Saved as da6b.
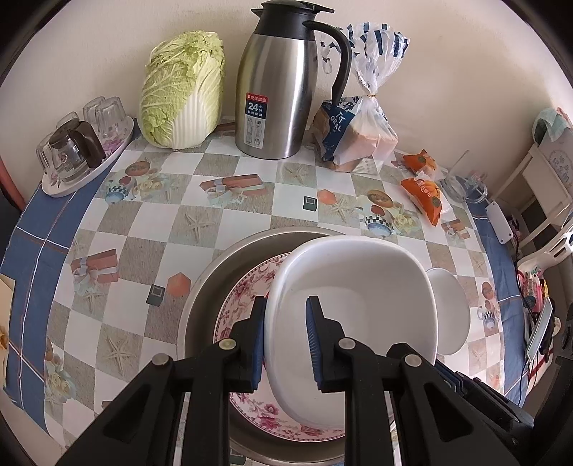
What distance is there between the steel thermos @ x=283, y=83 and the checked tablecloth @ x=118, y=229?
12.2 inches.
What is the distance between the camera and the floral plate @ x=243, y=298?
7.5 inches.
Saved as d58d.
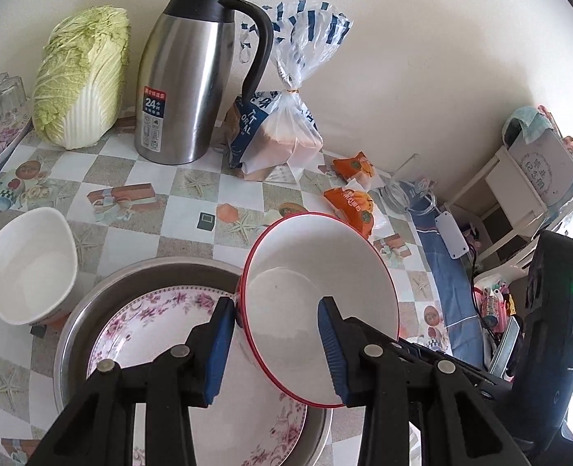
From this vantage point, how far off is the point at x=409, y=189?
19.1 inches.
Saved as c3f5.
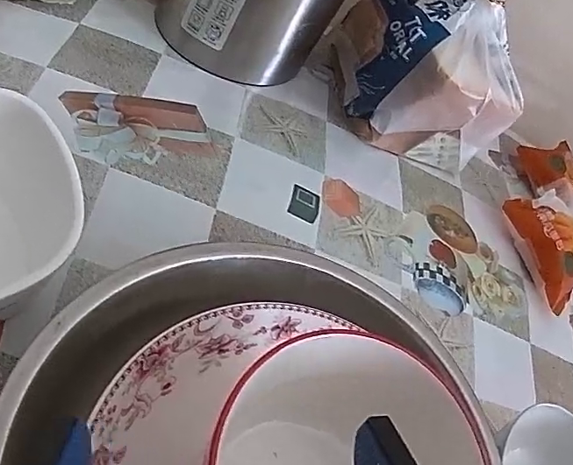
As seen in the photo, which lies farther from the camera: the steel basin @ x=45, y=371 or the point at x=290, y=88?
The point at x=290, y=88.
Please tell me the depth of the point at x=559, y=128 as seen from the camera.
21.8 inches.
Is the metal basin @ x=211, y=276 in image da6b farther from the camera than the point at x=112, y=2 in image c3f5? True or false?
False.
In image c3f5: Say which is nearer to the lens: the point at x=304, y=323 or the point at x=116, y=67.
The point at x=304, y=323.
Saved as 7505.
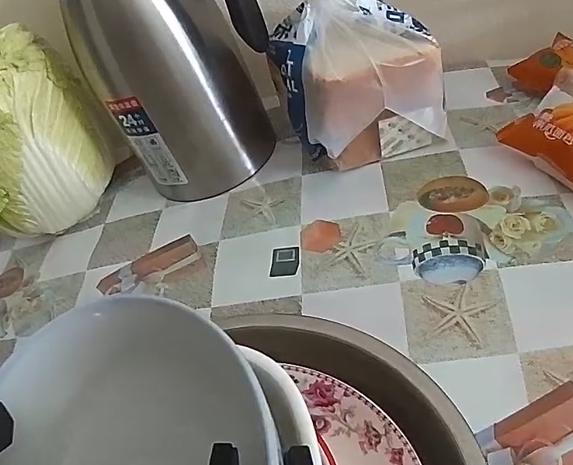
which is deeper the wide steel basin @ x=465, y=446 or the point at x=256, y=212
The point at x=256, y=212.
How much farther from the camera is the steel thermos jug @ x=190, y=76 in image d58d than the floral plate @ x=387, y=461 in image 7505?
2.1 inches.
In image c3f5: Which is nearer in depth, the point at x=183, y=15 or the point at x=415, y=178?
The point at x=183, y=15.
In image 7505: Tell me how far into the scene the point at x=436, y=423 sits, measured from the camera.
7.1 inches.
